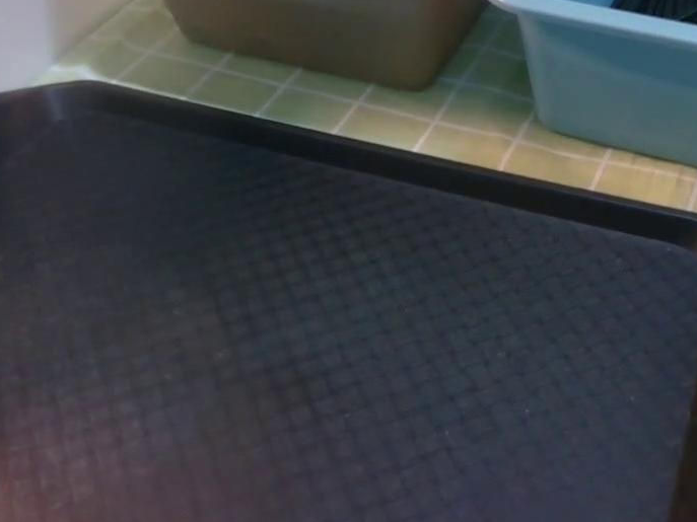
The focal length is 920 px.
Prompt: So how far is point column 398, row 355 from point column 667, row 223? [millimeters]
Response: 137 millimeters

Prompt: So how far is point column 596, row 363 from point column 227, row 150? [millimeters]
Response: 232 millimeters

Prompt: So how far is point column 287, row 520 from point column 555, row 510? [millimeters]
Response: 95 millimeters

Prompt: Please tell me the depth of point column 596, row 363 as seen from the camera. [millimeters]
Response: 367 millimeters

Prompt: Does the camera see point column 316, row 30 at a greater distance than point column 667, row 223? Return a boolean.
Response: True

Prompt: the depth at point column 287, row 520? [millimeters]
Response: 335 millimeters

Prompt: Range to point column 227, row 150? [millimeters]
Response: 497 millimeters

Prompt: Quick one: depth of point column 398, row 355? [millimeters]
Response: 382 millimeters

